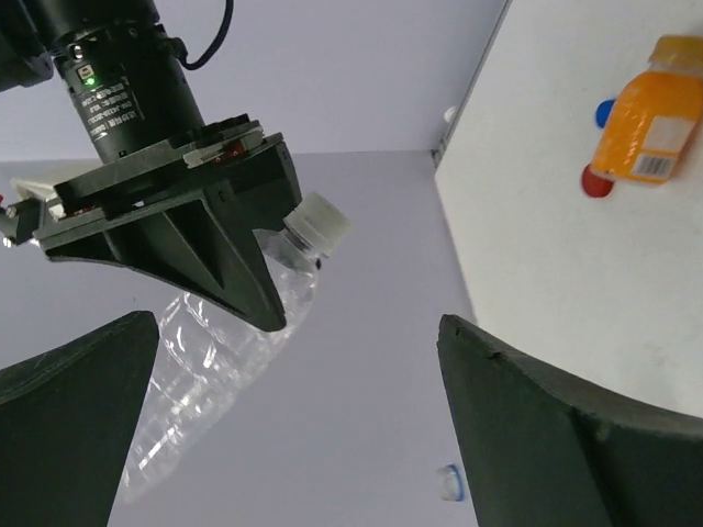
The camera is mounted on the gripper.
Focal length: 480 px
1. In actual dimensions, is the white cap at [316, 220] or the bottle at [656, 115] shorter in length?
the white cap
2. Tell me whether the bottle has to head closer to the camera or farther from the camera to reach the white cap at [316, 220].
closer
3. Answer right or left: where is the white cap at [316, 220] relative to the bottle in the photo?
left
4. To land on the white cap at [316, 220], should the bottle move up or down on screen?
down
